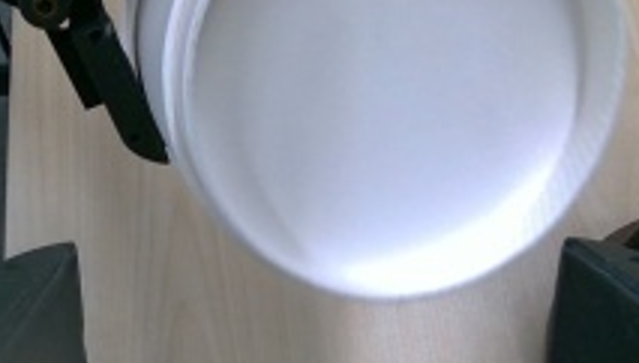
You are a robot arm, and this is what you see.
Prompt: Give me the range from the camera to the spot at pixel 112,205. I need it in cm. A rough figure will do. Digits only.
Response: 25

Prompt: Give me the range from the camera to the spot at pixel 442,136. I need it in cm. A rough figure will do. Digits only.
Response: 14

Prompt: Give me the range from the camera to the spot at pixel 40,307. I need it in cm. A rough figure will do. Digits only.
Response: 7

